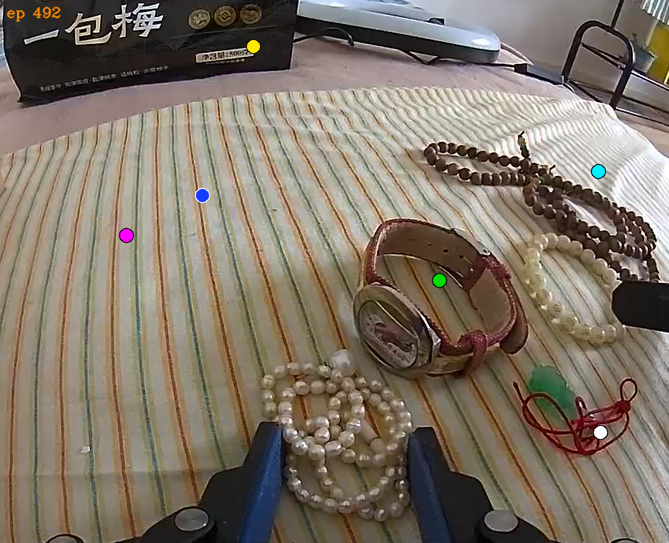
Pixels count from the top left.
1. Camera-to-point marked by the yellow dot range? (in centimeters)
The camera depth at the point marked by the yellow dot is 31.6 cm.
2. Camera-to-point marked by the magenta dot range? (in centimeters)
From the look of it, the point marked by the magenta dot is 16.9 cm from the camera.
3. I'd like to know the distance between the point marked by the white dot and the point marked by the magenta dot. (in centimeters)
In the real scene, the point marked by the white dot and the point marked by the magenta dot are separated by 20.0 cm, point to point.
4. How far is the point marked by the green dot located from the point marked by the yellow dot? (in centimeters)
Straight-line distance, the point marked by the green dot to the point marked by the yellow dot: 25.9 cm.
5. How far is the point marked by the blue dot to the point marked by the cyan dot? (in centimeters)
The real-world distance between the point marked by the blue dot and the point marked by the cyan dot is approximately 27.0 cm.
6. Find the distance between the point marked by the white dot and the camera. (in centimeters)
The estimated depth of the point marked by the white dot from the camera is 12.8 cm.
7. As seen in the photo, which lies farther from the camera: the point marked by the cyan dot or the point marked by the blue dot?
For the point marked by the cyan dot versus the point marked by the blue dot, the deeper object is the point marked by the cyan dot.
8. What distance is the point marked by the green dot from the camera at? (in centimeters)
The photo places the point marked by the green dot at a depth of 16.9 cm.
